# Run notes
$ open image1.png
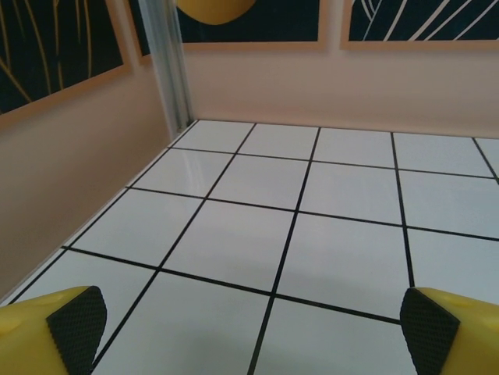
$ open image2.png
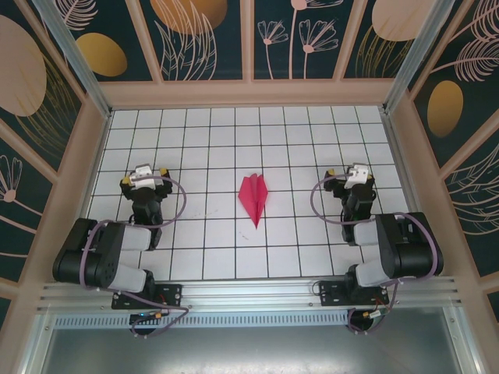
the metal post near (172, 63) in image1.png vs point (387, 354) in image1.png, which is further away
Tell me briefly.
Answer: The metal post near (172, 63) in image1.png is more distant.
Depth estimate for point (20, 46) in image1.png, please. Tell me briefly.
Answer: Close to 11.4 inches.
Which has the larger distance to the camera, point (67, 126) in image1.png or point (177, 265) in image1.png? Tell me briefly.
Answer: I'd go with point (67, 126) in image1.png.
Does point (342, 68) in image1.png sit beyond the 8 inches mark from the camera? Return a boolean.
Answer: True
